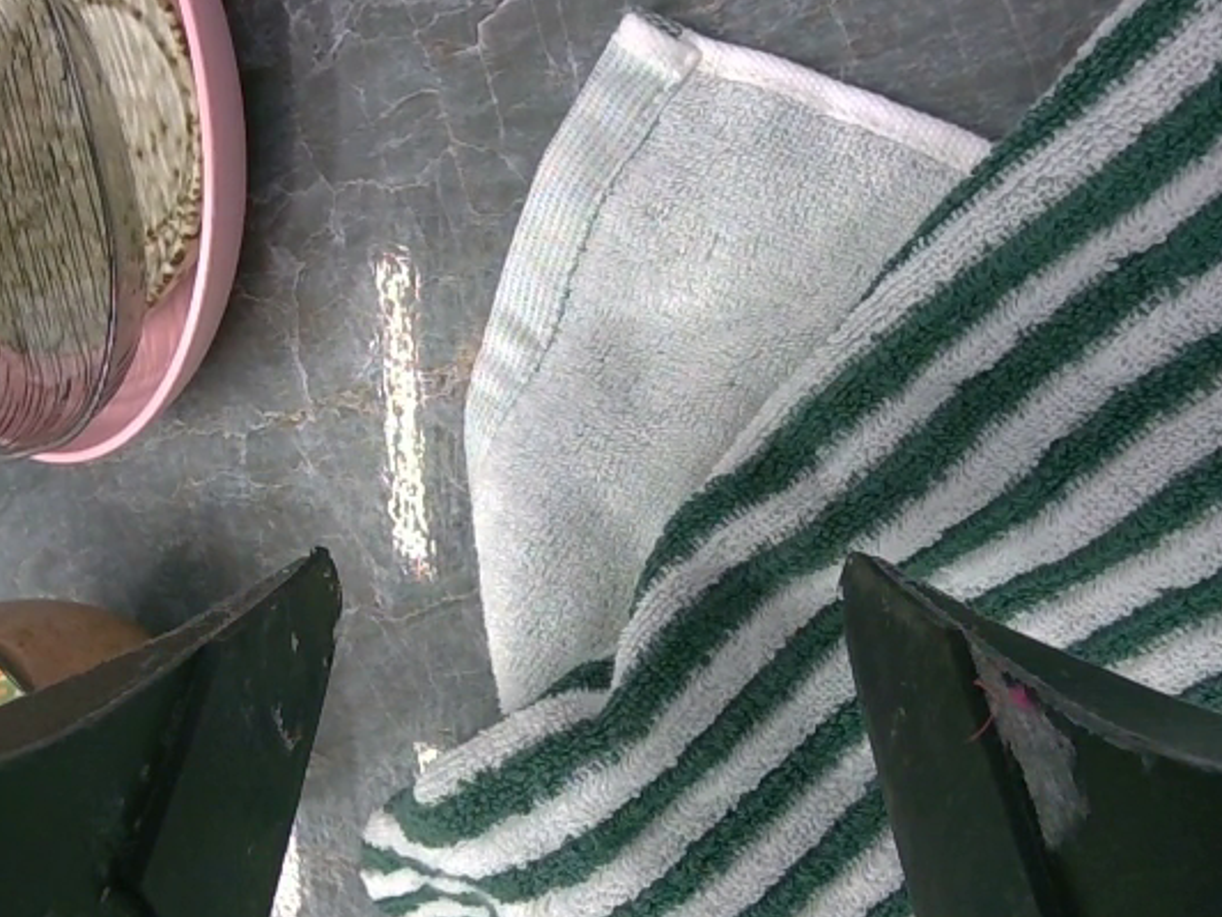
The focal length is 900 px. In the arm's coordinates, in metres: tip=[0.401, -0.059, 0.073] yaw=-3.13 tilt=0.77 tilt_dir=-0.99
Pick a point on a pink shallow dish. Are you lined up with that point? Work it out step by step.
Pink shallow dish: at (223, 155)
Going straight down, the gripper lands at: (648, 540)
Error right in the picture ~ -0.120 m
Error up in the picture ~ 0.076 m
Picture right, in the arm's axes = (cos(yaw), sin(yaw)) = (cos(-3.13), sin(-3.13)) = (-1.000, -0.012)
Picture up, in the arm's axes = (-sin(yaw), cos(yaw)) = (0.012, -1.000)
Move = error right * picture right + error up * picture up = -0.120 * (-1.000, -0.012) + 0.076 * (0.012, -1.000) = (0.121, -0.075) m
Target = tip + move = (0.401, -0.059) + (0.121, -0.075) = (0.522, -0.134) m
Distance to move = sqrt(0.121**2 + (-0.075)**2) = 0.142 m
Lined up (within 0.02 m)? 0.142 >= 0.02, so no
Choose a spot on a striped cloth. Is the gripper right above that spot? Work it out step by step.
Striped cloth: at (1071, 414)
Going straight down, the gripper lands at: (648, 540)
Error right in the picture ~ 0.068 m
Error up in the picture ~ 0.027 m
Picture right, in the arm's axes = (cos(yaw), sin(yaw)) = (cos(-3.13), sin(-3.13)) = (-1.000, -0.012)
Picture up, in the arm's axes = (-sin(yaw), cos(yaw)) = (0.012, -1.000)
Move = error right * picture right + error up * picture up = 0.068 * (-1.000, -0.012) + 0.027 * (0.012, -1.000) = (-0.068, -0.028) m
Target = tip + move = (0.401, -0.059) + (-0.068, -0.028) = (0.333, -0.087) m
Distance to move = sqrt((-0.068)**2 + (-0.028)**2) = 0.074 m
Lined up (within 0.02 m)? 0.074 >= 0.02, so no
